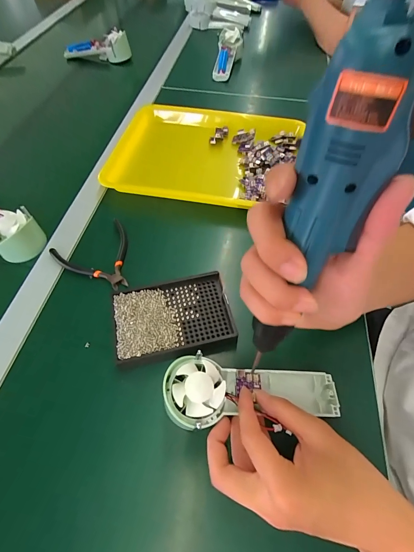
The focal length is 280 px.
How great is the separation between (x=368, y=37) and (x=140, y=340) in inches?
11.28

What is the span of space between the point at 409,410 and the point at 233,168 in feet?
1.517

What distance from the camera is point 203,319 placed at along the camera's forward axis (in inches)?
12.97

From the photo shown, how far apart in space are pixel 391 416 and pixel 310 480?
226mm

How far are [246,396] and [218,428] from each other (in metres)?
0.038

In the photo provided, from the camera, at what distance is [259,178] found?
1.445ft

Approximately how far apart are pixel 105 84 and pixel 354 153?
2.916ft

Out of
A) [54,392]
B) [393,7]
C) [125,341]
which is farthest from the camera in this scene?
[54,392]

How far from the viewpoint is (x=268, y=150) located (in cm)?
46.5

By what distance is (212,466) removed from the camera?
0.752ft

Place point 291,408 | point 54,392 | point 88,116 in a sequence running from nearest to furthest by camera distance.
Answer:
point 291,408 < point 54,392 < point 88,116

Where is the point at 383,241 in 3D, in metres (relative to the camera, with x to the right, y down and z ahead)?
(0.095, -0.019, 0.150)

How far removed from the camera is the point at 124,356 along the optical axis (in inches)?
11.56

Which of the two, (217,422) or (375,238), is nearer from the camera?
(375,238)

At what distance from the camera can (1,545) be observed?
12.18 inches

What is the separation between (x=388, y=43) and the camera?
0.339ft

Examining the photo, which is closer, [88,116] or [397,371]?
[397,371]

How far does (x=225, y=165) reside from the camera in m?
0.534

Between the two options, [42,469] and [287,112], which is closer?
[42,469]

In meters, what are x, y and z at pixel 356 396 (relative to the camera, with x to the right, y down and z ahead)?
(0.167, 0.135, 0.310)

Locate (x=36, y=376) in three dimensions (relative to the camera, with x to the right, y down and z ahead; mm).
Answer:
(-285, 168, 463)

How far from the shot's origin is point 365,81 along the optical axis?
0.107m
